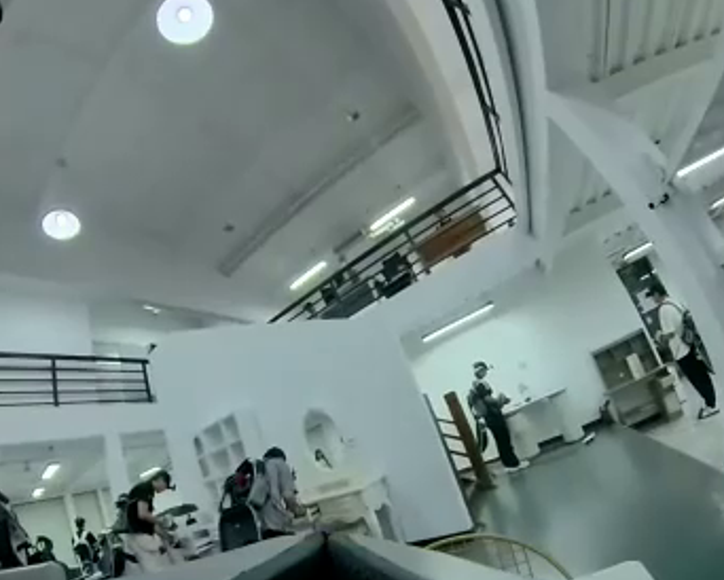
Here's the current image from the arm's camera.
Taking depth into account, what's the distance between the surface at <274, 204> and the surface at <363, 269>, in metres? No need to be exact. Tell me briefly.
They're about 2.2 metres apart.
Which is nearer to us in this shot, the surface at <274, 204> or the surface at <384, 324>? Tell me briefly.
The surface at <384, 324> is the nearer one.
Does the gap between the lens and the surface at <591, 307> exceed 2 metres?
Yes.
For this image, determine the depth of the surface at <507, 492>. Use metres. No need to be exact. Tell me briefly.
The depth is 2.7 metres.
